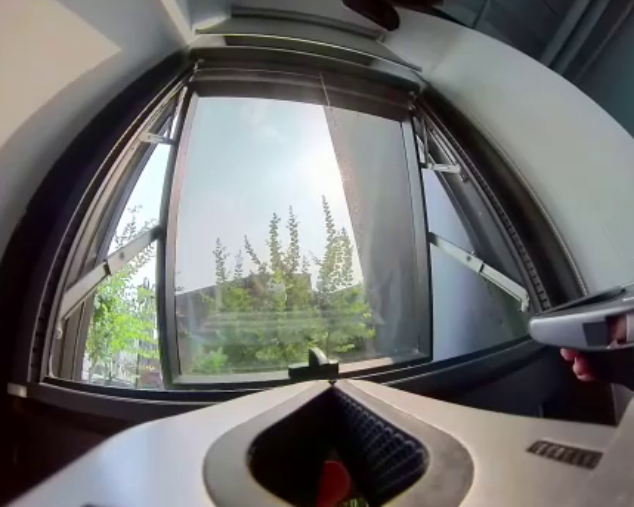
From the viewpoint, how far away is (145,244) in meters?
0.390

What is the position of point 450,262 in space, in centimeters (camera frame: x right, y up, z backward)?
(34.1, -1.9, -51.4)

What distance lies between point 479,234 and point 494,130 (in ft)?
0.839

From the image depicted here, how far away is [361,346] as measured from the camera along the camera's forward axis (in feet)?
1.787

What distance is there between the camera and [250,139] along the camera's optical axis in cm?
54.8

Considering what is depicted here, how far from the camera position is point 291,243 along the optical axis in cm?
53.8

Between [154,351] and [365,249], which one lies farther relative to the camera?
[365,249]

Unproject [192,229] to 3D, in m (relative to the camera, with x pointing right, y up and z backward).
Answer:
(-0.288, 0.058, -0.489)

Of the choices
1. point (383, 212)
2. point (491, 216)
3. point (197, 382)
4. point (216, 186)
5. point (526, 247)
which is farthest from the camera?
point (383, 212)

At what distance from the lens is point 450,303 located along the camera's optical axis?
51.9 centimetres

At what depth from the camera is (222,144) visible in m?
0.531

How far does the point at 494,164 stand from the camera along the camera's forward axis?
1.278 feet

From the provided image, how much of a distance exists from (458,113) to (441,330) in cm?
60.8

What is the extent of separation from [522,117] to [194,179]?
0.753 meters

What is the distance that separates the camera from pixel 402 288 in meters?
0.589

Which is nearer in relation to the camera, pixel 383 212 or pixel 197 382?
pixel 197 382

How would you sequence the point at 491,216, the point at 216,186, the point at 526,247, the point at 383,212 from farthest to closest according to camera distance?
the point at 383,212, the point at 216,186, the point at 491,216, the point at 526,247

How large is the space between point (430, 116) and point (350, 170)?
288 millimetres

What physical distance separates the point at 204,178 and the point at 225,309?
31.9 centimetres

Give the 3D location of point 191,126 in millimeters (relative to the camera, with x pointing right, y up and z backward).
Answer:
(-333, 338, -517)

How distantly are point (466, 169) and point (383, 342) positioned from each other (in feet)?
1.585

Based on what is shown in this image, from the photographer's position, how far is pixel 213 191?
0.511 meters

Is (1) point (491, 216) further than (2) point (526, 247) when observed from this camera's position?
Yes
